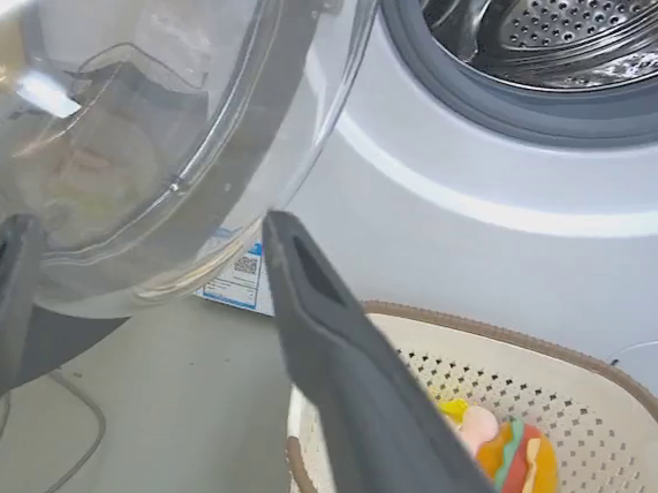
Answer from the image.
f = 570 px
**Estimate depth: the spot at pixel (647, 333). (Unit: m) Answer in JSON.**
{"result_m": 0.640}

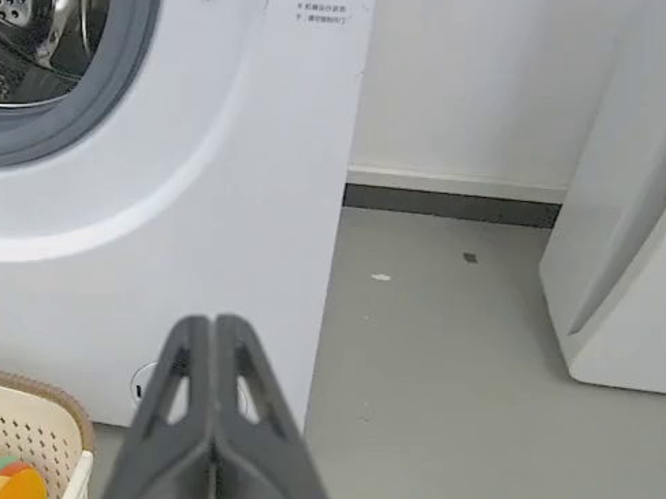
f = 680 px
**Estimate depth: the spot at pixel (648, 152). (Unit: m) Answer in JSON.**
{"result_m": 0.702}

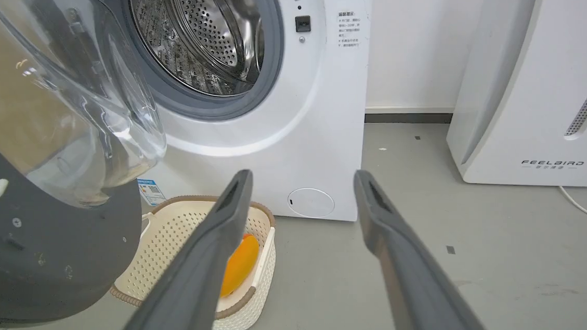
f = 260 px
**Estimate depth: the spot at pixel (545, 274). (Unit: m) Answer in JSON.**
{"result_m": 0.505}

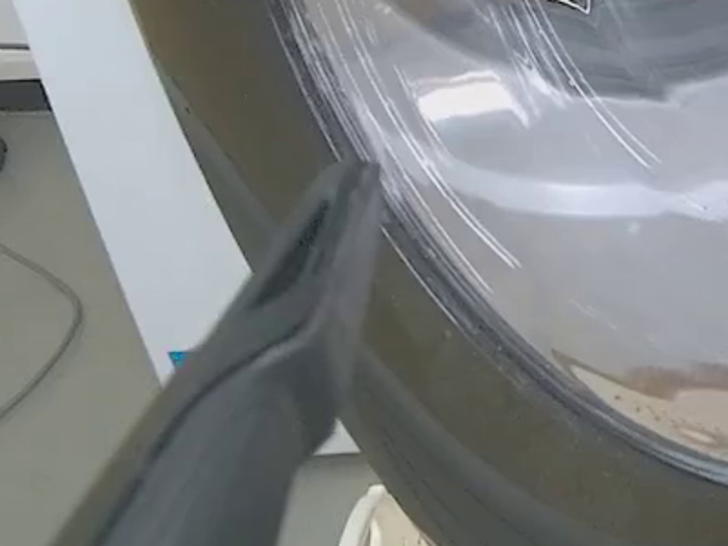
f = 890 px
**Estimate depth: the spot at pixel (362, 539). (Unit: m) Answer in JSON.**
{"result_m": 0.469}

